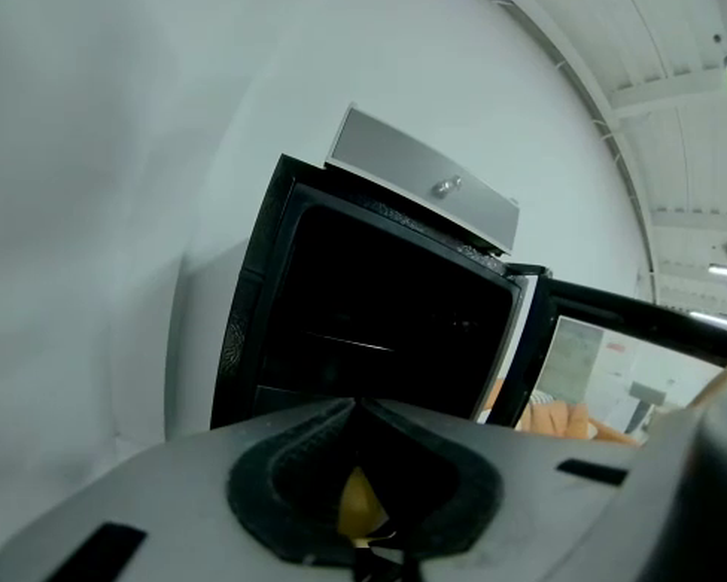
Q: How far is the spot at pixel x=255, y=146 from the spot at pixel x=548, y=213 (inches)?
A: Straight line: 41.0 inches.
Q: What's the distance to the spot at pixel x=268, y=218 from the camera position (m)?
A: That's 0.161 meters.
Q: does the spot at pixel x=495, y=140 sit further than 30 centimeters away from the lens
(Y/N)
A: Y.
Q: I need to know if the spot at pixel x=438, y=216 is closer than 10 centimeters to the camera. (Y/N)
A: N.
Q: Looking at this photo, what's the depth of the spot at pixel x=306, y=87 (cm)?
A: 39.2 centimeters from the camera.
